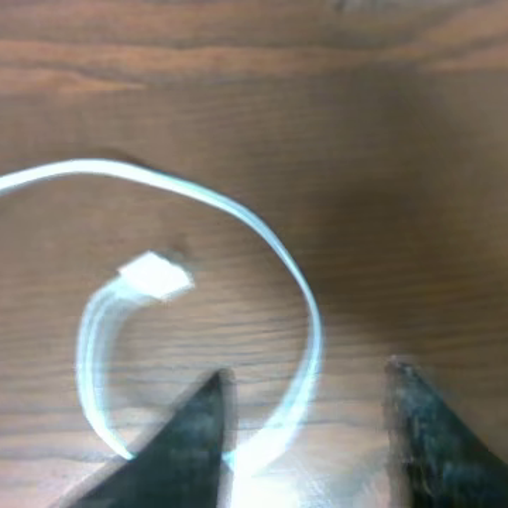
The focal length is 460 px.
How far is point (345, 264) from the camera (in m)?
0.218
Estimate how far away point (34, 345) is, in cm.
20.5
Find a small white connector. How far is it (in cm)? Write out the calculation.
Pixel: (153, 274)
Edge pixels: (128, 263), (184, 291)
Apparent size = √((184 − 128)² + (291 − 263)²) = 63 px
True size ≈ 2.9 cm
Depth = focal length × true size ÷ apparent size = 460 × 2.9 ÷ 63 = 21.2 cm
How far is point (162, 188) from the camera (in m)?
0.220
